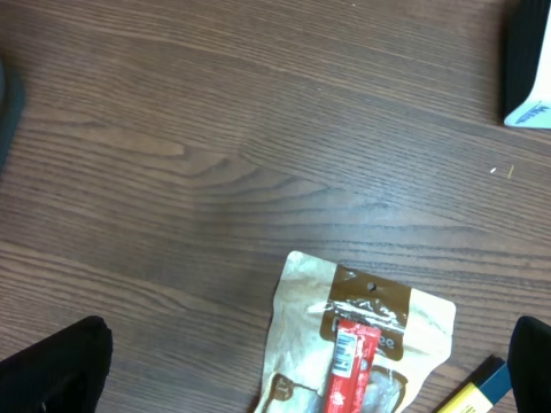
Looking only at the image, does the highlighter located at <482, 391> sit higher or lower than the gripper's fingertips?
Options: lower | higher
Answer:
lower
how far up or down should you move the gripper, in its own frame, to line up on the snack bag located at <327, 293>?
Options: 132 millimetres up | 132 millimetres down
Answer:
132 millimetres down
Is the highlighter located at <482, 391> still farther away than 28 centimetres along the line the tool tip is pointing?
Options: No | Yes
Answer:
No
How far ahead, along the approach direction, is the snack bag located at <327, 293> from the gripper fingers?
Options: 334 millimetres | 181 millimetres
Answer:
181 millimetres
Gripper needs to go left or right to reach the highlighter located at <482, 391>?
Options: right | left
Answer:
right
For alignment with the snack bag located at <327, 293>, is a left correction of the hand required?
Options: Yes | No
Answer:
No
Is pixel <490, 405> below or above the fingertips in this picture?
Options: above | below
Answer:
below
